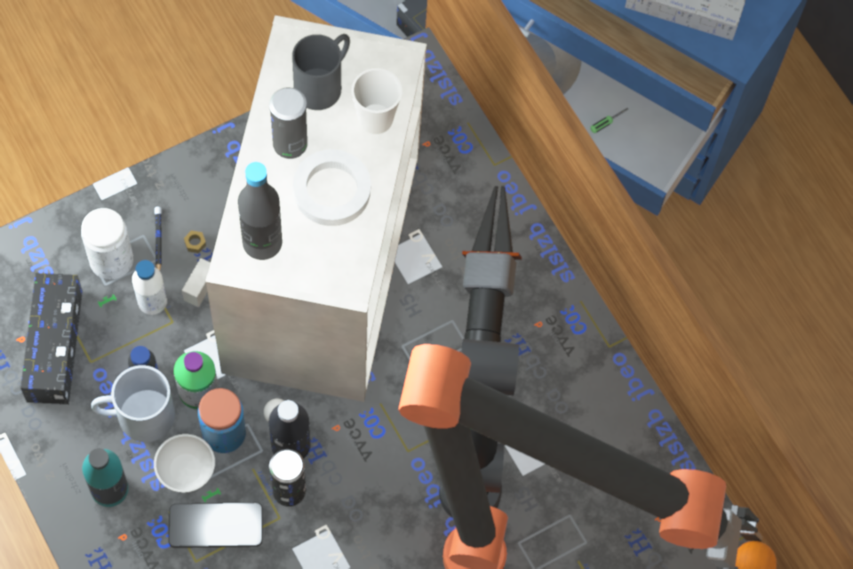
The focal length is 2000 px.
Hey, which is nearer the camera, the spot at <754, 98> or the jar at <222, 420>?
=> jar at <222, 420>
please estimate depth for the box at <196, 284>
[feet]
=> 10.7
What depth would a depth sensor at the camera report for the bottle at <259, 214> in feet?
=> 9.1
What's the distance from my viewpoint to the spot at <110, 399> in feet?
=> 10.3
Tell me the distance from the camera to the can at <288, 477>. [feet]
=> 10.0
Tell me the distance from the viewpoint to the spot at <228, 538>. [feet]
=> 10.3
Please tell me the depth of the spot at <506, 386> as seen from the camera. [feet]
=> 9.4
